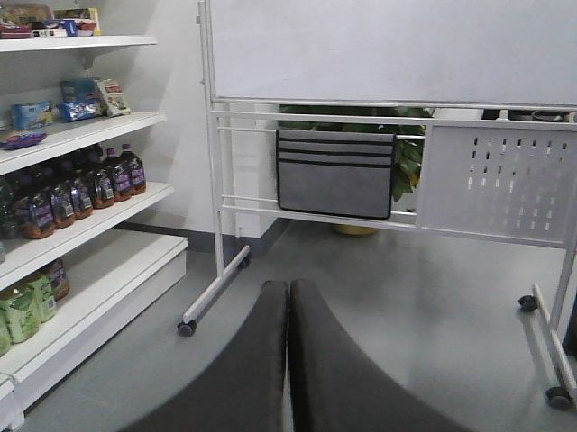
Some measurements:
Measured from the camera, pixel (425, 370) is 5 feet away.
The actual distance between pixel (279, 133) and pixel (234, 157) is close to 2 feet.
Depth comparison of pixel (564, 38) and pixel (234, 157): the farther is pixel (234, 157).
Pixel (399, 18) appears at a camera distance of 4 feet.
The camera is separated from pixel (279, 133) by 5 feet.
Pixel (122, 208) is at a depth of 5 feet.
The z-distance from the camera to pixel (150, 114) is 6 feet.
